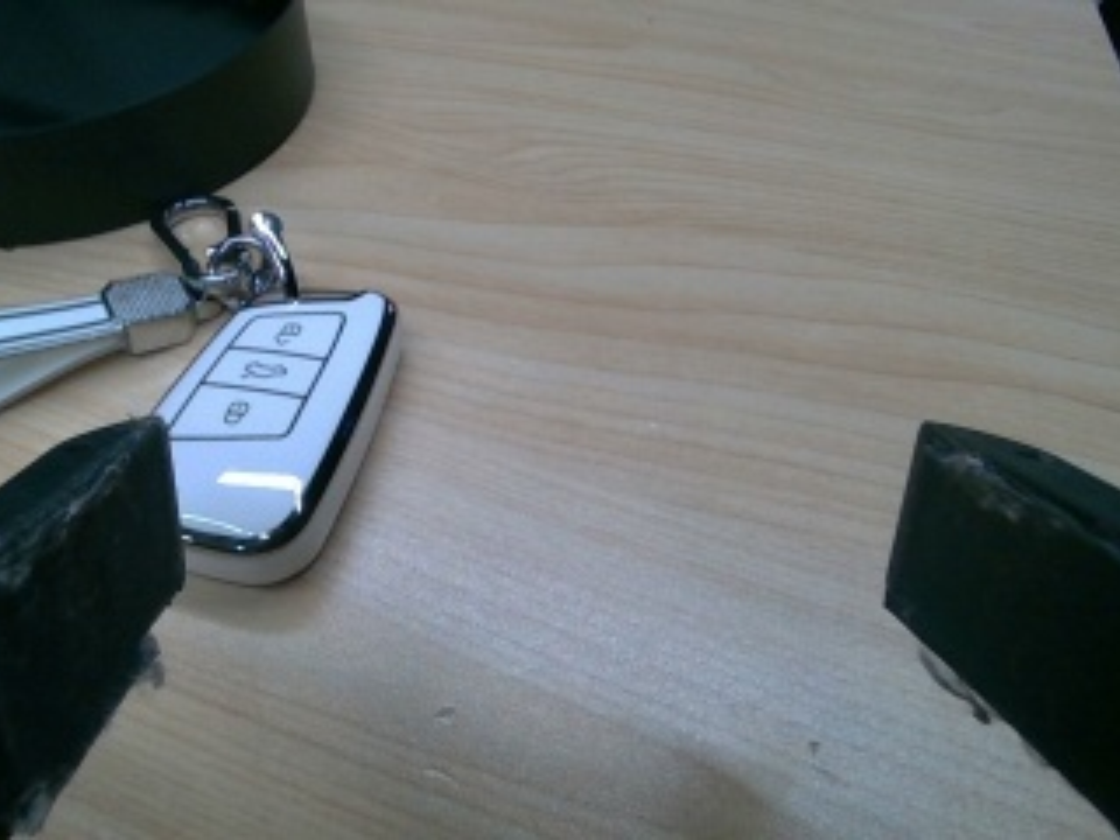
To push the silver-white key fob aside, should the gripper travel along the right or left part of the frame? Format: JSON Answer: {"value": "left"}
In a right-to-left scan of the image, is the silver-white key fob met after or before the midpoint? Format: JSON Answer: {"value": "after"}
